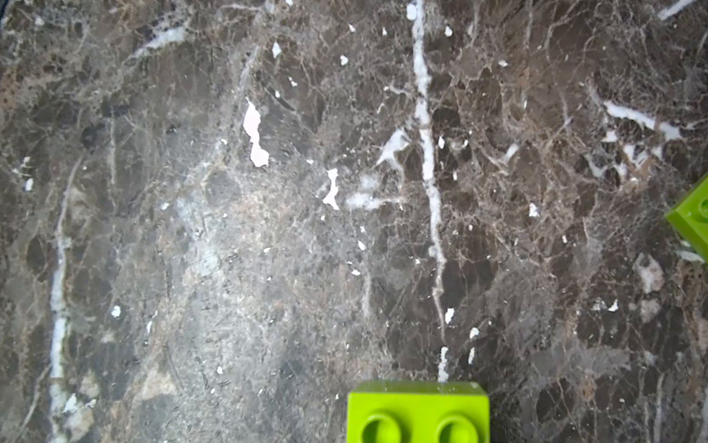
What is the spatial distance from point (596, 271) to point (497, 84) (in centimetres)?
9.6

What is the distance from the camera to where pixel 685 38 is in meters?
0.179

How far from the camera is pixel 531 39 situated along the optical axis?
19.0 centimetres

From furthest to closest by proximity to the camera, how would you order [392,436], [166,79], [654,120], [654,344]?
[166,79], [654,120], [654,344], [392,436]

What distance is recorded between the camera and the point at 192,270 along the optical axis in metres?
0.185

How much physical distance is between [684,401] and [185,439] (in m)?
0.217

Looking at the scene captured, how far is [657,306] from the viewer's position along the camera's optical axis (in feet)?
0.494

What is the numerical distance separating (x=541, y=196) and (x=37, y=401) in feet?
0.784

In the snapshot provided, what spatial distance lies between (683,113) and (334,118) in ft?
0.559

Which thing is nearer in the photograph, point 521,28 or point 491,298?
point 491,298

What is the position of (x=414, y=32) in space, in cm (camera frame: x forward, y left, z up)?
(19.9, -3.2, 8.7)

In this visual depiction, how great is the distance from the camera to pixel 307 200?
0.186 metres

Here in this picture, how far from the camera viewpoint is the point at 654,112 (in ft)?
0.565

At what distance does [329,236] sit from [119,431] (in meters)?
0.118

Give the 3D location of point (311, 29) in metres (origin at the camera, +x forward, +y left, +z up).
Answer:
(0.207, 0.019, 0.088)

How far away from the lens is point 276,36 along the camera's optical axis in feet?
0.686

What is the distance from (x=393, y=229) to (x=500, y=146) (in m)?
0.064

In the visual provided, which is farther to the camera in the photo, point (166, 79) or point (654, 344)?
point (166, 79)

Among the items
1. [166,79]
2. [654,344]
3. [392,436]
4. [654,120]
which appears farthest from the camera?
[166,79]

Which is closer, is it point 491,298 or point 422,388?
point 422,388

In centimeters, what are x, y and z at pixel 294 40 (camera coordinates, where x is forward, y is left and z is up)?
(20.7, 2.7, 8.2)

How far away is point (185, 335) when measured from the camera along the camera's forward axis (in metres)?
0.178

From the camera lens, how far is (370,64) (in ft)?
0.651
